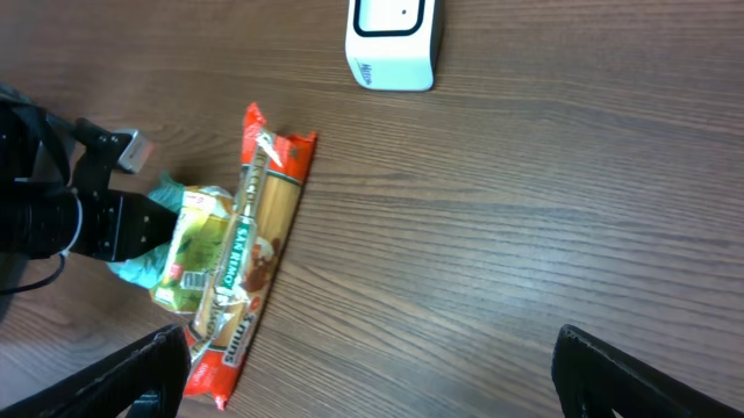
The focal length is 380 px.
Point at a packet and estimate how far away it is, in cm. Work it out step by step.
Position in the image: (277, 156)
Edges: (208, 392), (278, 136)
Size in the image = sqrt((278 - 208)^2 + (392 - 136)^2) = 265 px
Actual size ≈ 26.6 cm
Distance from the camera = focal length * actual size / size in the image = 380 * 26.6 / 265 = 38.1 cm
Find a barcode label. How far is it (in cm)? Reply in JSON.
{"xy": [194, 278], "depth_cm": 38.4}
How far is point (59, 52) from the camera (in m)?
0.677
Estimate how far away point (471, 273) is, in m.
0.343
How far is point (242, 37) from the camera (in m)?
0.529
